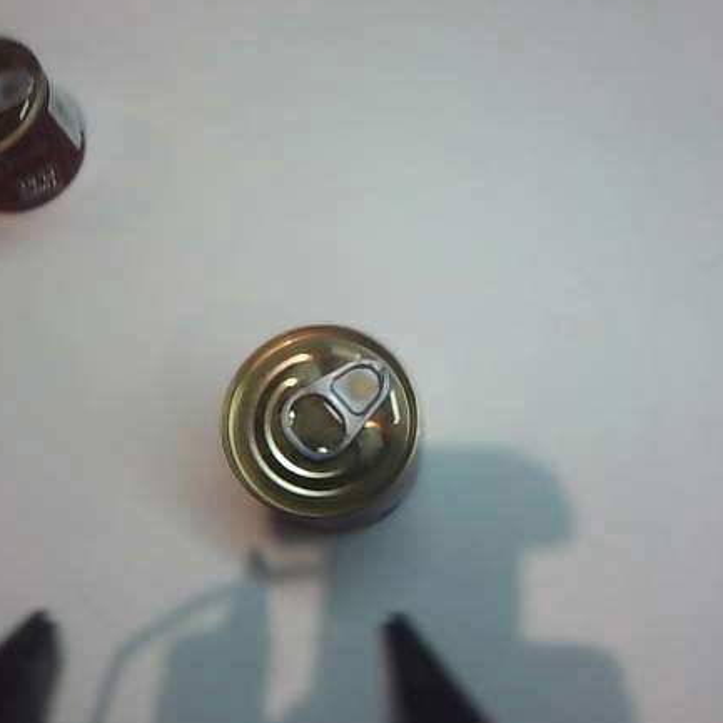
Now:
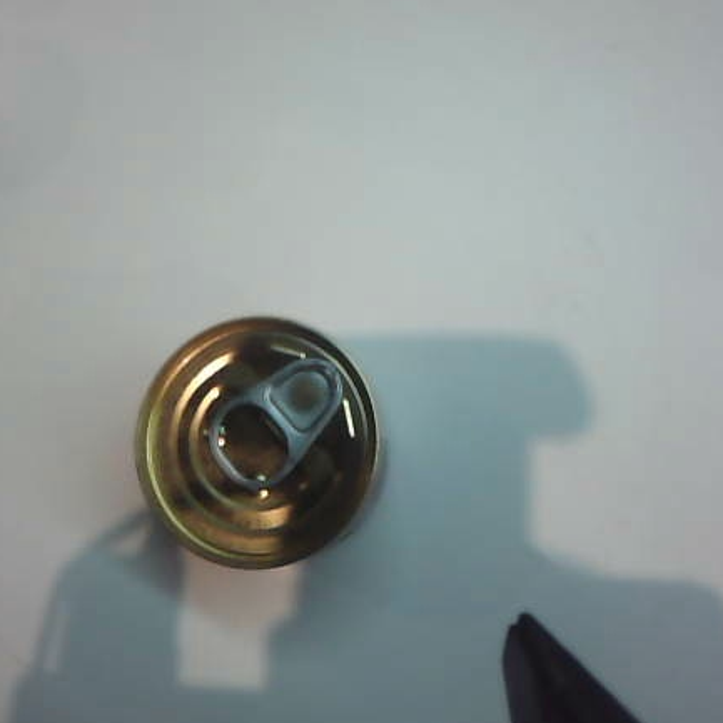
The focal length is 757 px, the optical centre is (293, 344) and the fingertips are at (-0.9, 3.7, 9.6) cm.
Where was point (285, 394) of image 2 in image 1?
[343, 386]
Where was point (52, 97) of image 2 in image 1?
[146, 163]
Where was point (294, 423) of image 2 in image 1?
[350, 408]
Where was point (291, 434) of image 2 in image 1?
[348, 417]
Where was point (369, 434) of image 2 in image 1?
[411, 418]
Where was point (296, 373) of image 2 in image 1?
[353, 369]
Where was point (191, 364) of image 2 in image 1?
[267, 361]
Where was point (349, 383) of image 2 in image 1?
[396, 378]
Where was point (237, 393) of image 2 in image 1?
[305, 384]
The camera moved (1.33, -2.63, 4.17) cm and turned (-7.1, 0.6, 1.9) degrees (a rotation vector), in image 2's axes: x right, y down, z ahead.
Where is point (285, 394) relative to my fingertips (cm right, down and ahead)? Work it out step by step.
In image 1: (343, 386)
Lens distortion: small
Without the rotation = (343, 386) rotated by (7.1, -0.6, -1.9) degrees = (335, 291)
Parallax in y = 291 - 394 = -103 px
Pixels from centre = 291 - 344 = -53 px
Depth = (focal length * move down - pixels from centre * move ahead) / parallax = (757 * (-2.63) - (-53) * 4.17) / (-103) = (-1990.91 - (-221.01)) / (-103) = -1769.9 / (-103) = 17.2 cm
Right of the camera = (x - centre x) * depth / focal length = (285 - 293) * 17.2 / 757 = -0.2 cm
Down from the camera = (y - centre y) * depth / focal length = (394 - 344) * 17.2 / 757 = 1.1 cm
Offset = (right, down, depth) - fingertips = (-0.2, 1.1, 17.2) - (-0.9, 3.7, 9.6) = (0.7, -2.6, 7.6) cm
Between the fingers? no
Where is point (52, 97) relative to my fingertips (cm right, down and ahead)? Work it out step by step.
In image 1: (146, 163)
Lens distortion: small
Without the rotation = (146, 163) rotated by (7.1, -0.6, -1.9) degrees = (124, 65)
Parallax in x = 124 - 52 = 72 px
Pixels from centre = 124 - 293 = -169 px
Depth = (focal length * move right - pixels from centre * move ahead) / parallax = (757 * 1.33 - (-169) * 4.17) / 72 = (1006.81 - (-704.73)) / 72 = 1711.54 / 72 = 23.8 cm
Right of the camera = (x - centre x) * depth / focal length = (52 - 293) * 23.8 / 757 = -7.6 cm
Down from the camera = (y - centre y) * depth / focal length = (97 - 344) * 23.8 / 757 = -7.8 cm
Offset = (right, down, depth) - fingertips = (-7.6, -7.8, 23.8) - (-0.9, 3.7, 9.6) = (-6.7, -11.5, 14.2) cm
Between the fingers? no
